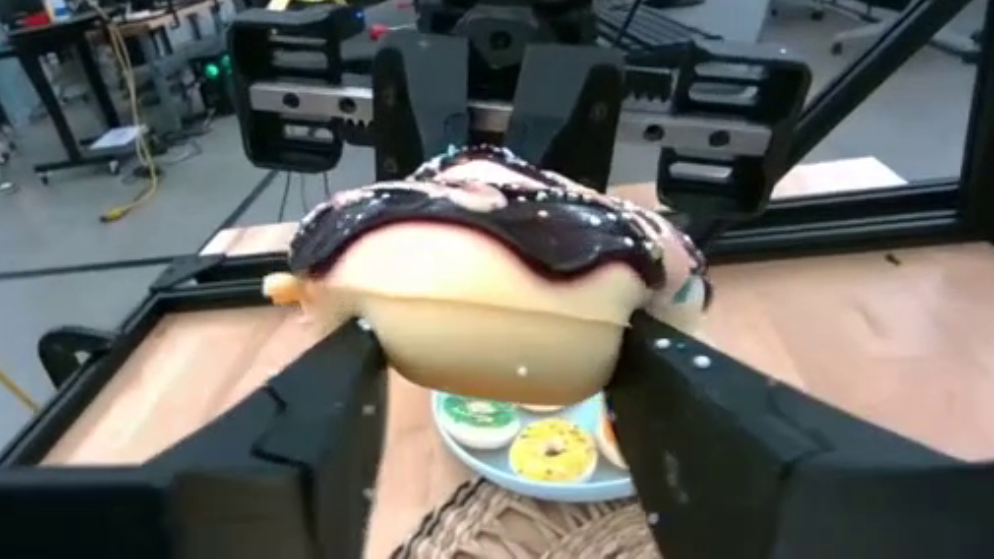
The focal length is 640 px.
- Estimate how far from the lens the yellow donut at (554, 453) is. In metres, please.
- 0.350 m.
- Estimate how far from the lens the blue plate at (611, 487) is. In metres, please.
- 0.328 m.
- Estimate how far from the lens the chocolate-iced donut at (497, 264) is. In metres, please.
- 0.090 m.
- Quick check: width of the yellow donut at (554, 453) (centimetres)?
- 4.6 cm.
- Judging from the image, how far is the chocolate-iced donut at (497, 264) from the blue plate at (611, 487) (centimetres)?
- 28.6 cm.
